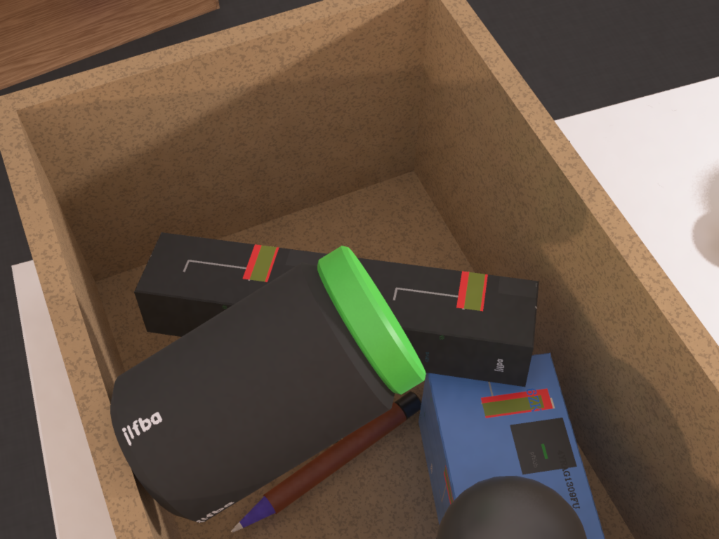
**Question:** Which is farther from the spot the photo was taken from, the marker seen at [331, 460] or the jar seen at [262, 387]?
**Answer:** the marker

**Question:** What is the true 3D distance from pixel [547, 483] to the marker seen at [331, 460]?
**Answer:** 130 mm

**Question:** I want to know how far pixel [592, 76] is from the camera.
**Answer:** 1718 mm

